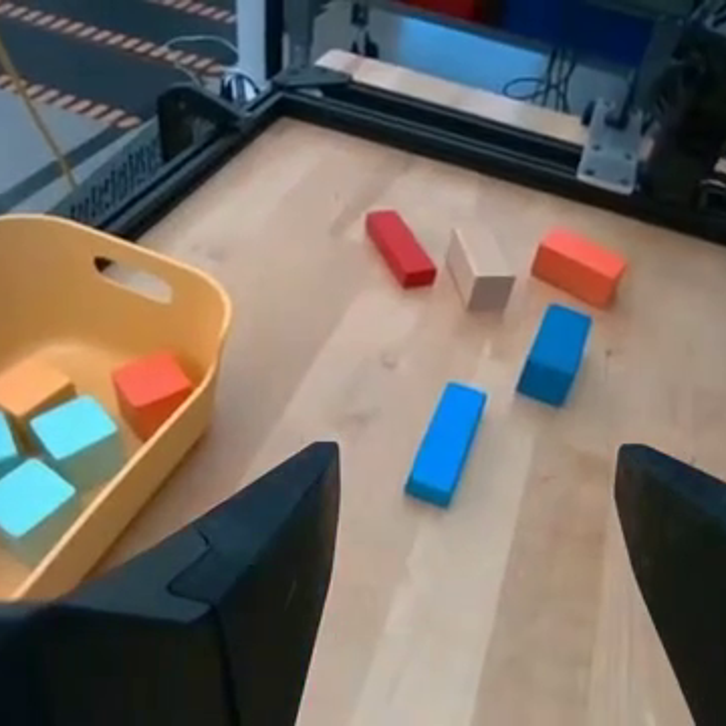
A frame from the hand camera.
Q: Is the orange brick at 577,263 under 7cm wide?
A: yes
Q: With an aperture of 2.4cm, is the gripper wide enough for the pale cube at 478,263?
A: no
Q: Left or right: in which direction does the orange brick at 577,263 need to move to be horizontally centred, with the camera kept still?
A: left
